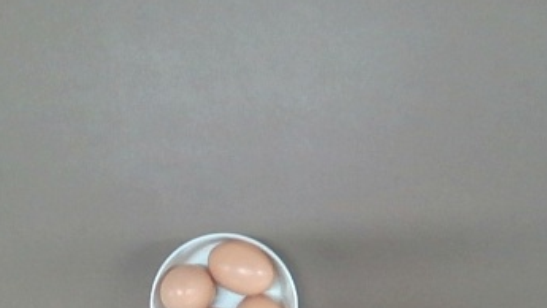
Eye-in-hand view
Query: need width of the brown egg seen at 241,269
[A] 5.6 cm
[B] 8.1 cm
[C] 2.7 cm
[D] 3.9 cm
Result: A
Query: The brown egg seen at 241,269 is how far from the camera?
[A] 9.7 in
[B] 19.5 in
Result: B
